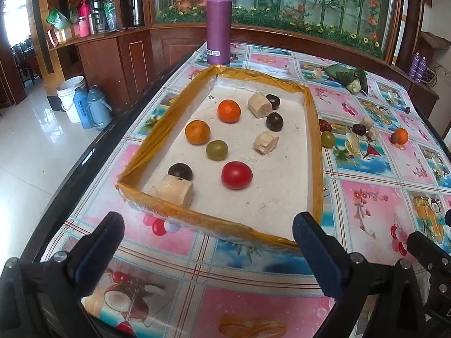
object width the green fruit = 26 millimeters
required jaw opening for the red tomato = 33 millimeters
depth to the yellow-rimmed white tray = 148 millimeters
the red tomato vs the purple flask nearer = The red tomato
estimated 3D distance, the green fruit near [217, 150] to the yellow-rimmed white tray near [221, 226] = 108 millimeters
